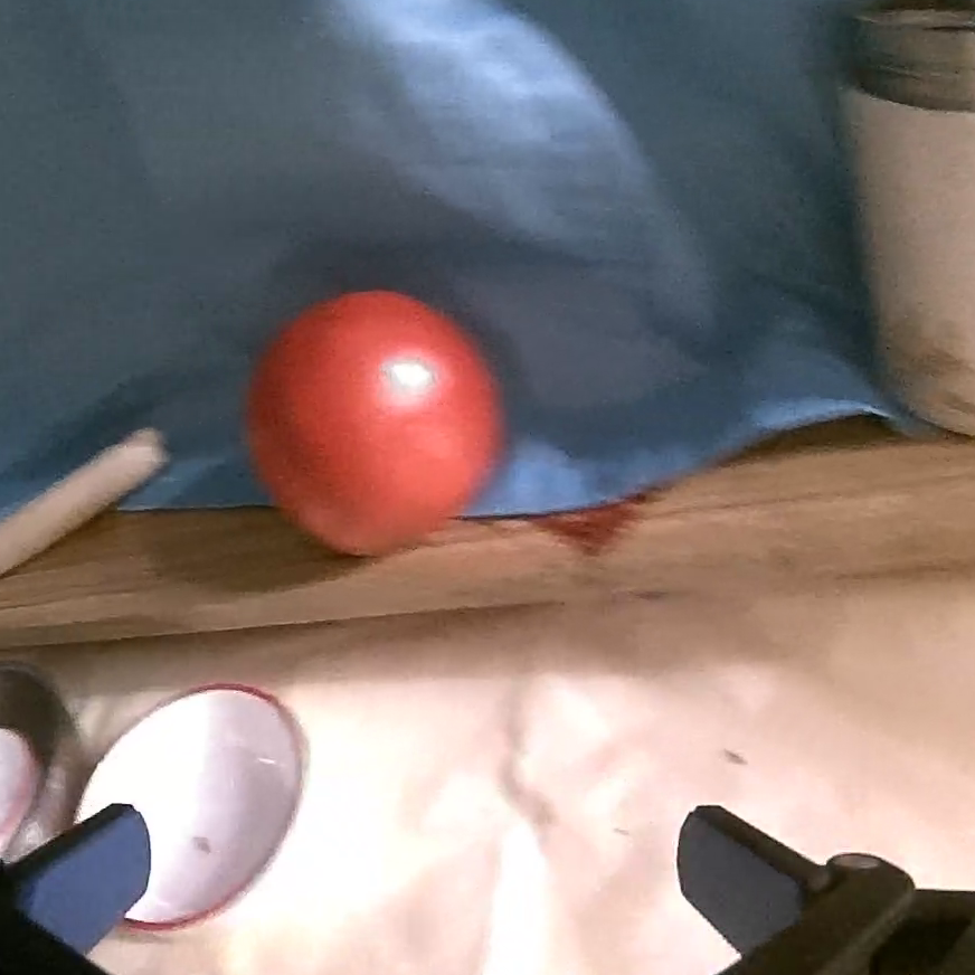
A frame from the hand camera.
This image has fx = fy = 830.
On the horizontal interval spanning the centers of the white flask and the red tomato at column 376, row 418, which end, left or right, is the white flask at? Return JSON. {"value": "right"}
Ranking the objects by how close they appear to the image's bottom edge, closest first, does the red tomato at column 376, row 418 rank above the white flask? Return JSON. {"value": "yes"}
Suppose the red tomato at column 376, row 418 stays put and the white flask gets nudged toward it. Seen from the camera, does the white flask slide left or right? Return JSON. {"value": "left"}
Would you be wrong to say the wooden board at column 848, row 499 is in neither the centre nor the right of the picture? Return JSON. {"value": "yes"}
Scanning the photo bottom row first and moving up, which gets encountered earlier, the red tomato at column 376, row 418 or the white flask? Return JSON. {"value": "the red tomato"}
